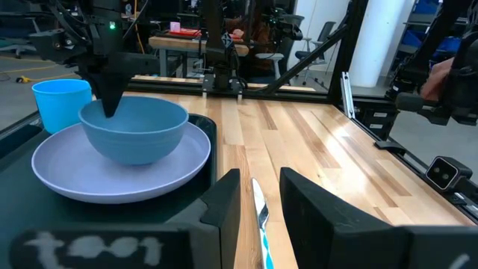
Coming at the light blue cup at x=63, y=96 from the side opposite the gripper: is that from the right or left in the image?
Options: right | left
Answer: left
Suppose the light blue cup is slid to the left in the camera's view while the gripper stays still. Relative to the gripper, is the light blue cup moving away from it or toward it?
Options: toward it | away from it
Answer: away from it
